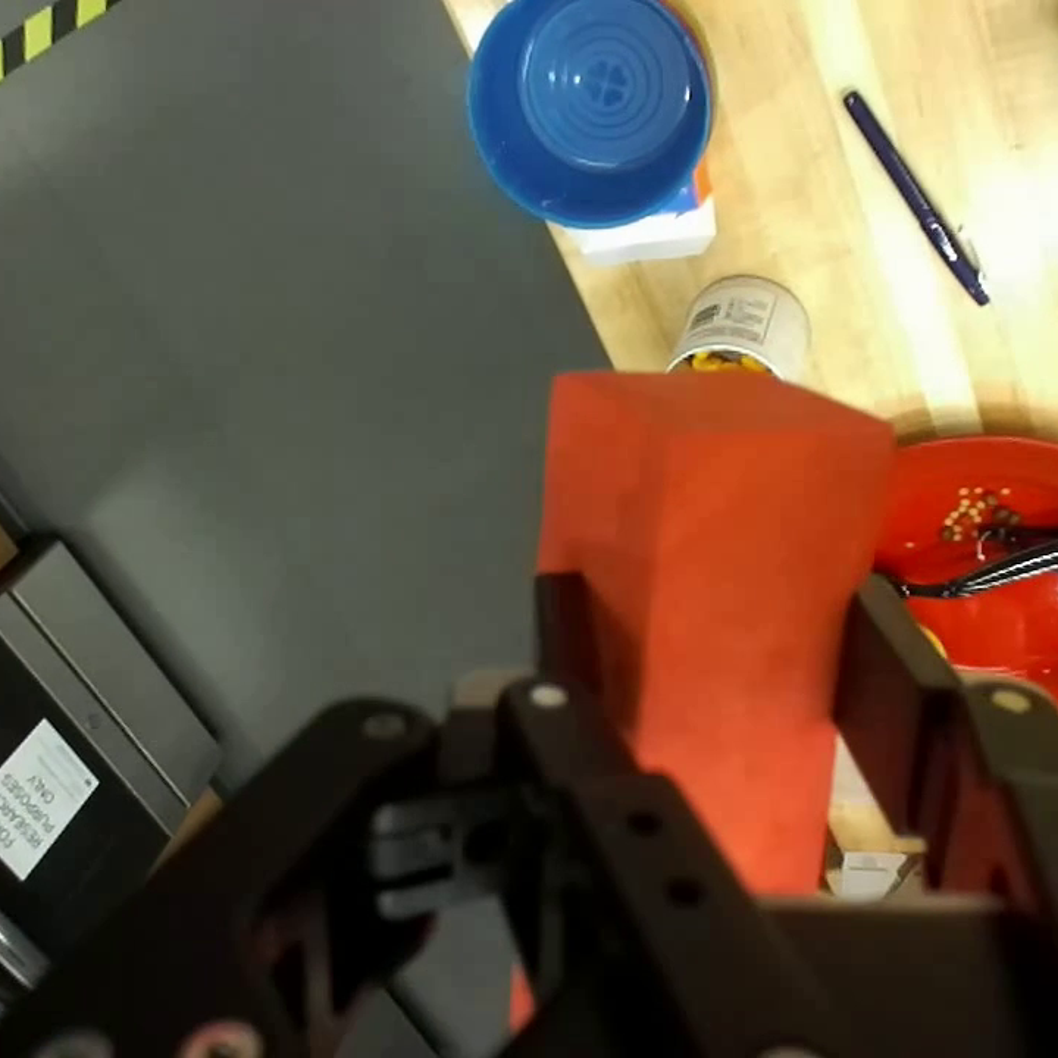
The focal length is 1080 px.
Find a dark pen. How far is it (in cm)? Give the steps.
Location: (917, 199)
Edge pixels: (844, 96), (990, 300)
Apparent size = √((990 − 844)² + (300 − 96)²) = 251 px
Physical size ≈ 14.1 cm
Distance from the camera = focal length × physical size / apparent size = 1080 × 14.1 / 251 = 60.7 cm
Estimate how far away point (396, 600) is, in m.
2.453
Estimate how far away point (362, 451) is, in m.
2.211
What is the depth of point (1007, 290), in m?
0.602
